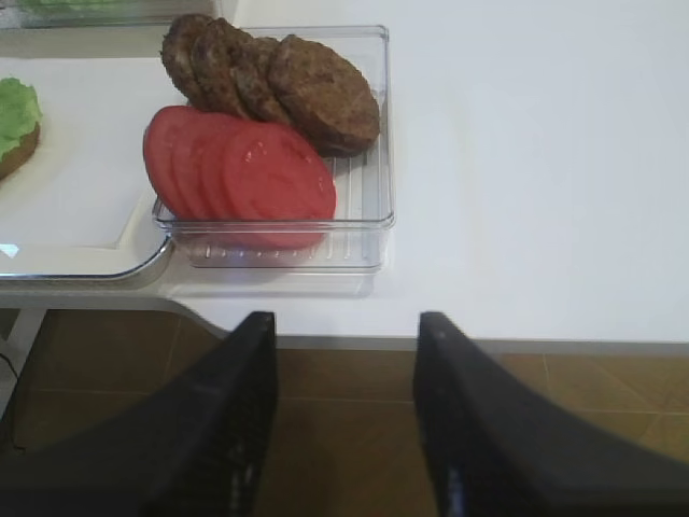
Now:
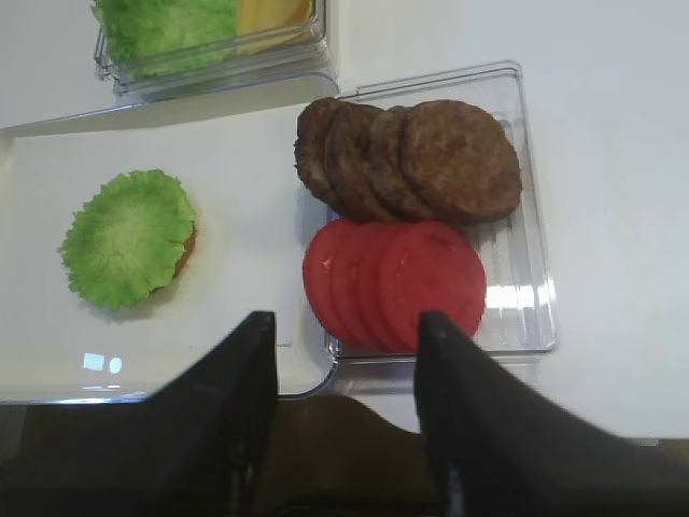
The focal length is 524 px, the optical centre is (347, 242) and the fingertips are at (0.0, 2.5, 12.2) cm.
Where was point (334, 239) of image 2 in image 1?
[183, 116]
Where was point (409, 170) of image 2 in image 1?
[275, 77]
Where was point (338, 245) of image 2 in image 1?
[186, 121]
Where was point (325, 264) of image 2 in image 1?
[169, 136]
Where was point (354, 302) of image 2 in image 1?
[195, 174]
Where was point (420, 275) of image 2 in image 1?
[270, 168]
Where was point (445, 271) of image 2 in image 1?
[296, 177]
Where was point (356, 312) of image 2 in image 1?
[196, 184]
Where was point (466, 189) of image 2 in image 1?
[328, 108]
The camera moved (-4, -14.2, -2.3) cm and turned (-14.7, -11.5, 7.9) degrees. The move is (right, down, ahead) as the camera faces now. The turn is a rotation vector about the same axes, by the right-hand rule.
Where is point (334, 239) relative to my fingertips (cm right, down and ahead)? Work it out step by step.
Match in image 1: (183, 116)
Lens distortion: small
Corrected for the turn = (183, 116) rotated by (14.7, 11.5, -7.9) degrees = (258, -10)
Shift in y = -10 - 239 = -249 px
Pixels from centre = -10 - 242 = -252 px
Depth = (focal length * move down - pixels from centre * move ahead) / shift = (524 * (-14.2) - (-252) * (-2.3)) / (-249) = (-7440.8 - 579.6) / (-249) = -8020.4 / (-249) = 32.2 cm
Right of the camera = (x - centre x) * depth / focal length = (334 - 347) * 32.2 / 524 = -0.8 cm
Down from the camera = (y - centre y) * depth / focal length = (239 - 242) * 32.2 / 524 = -0.2 cm
Offset = (right, down, depth) - fingertips = (-0.8, -0.2, 32.2) - (0.0, 2.5, 12.2) = (-0.8, -2.7, 20.0) cm
Between the fingers? no
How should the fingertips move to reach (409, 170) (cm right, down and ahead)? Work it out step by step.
Match in image 1: (275, 77)
Lens distortion: small
Corrected for the turn = (275, 77) rotated by (14.7, 11.5, -7.9) degrees = (344, -78)
Shift in y = -78 - 170 = -248 px
Pixels from centre = -78 - 242 = -320 px
Depth = (focal length * move down - pixels from centre * move ahead) / shift = (524 * (-14.2) - (-320) * (-2.3)) / (-248) = (-7440.8 - 736) / (-248) = -8176.8 / (-248) = 33.0 cm
Right of the camera = (x - centre x) * depth / focal length = (409 - 347) * 33.0 / 524 = 3.9 cm
Down from the camera = (y - centre y) * depth / focal length = (170 - 242) * 33.0 / 524 = -4.5 cm
Offset = (right, down, depth) - fingertips = (3.9, -4.5, 33.0) - (0.0, 2.5, 12.2) = (3.9, -7.0, 20.8) cm
Between the fingers? no
